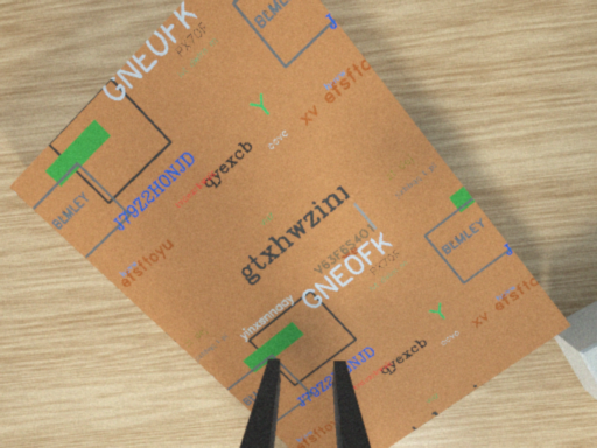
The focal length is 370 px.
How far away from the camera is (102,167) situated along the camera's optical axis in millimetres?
158

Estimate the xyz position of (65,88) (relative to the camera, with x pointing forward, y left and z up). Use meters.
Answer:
(0.166, 0.105, 0.061)

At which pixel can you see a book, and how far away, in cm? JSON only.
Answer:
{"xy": [289, 222], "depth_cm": 16.3}

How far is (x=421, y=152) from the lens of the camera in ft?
0.508

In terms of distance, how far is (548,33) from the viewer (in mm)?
159

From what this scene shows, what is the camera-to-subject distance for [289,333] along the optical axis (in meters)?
0.177

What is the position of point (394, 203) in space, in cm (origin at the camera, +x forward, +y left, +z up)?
(16.0, -4.2, 0.9)

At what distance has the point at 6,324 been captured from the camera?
0.196m

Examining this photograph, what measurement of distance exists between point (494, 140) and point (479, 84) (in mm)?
26

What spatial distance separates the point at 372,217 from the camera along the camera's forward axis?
162 millimetres

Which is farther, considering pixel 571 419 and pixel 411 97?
pixel 571 419

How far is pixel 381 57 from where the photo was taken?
6.37 inches

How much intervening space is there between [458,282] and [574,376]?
3.96 inches

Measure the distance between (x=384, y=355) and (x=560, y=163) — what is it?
123mm

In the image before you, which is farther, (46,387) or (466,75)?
(46,387)

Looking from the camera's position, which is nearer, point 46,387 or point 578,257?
point 578,257

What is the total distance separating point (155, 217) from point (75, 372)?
11.2 cm

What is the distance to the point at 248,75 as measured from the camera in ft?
0.485
